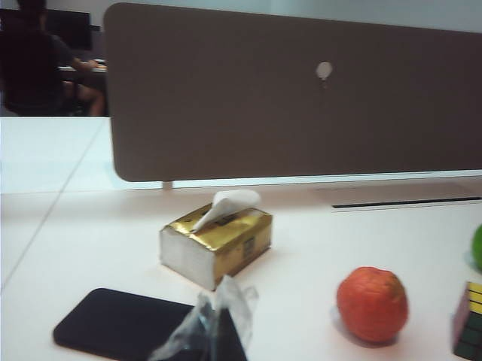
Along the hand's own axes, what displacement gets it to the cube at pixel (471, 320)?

Right 23.0cm, then down 20.6cm, then forward 16.8cm.

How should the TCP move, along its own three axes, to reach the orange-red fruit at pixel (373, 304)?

Right 13.2cm, then down 19.4cm, then forward 17.6cm.

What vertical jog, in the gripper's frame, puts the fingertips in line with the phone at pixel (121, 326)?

Down 22.7cm.

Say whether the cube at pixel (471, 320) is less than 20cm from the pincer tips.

No.

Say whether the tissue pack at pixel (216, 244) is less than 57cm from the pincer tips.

Yes.

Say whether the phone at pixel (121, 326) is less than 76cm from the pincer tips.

Yes.

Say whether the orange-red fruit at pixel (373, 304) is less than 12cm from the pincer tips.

No.

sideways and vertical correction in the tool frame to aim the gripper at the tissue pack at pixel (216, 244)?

Left 3.2cm, then down 19.4cm.

